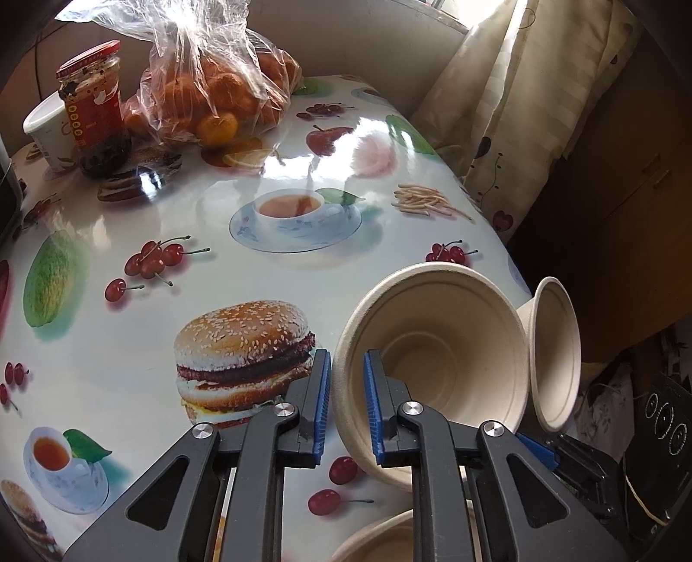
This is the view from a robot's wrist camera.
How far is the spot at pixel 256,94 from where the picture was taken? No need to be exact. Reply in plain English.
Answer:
About 8 inches.
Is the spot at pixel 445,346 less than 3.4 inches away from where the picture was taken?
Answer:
no
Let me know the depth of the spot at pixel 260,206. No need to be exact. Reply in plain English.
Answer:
About 8 inches.
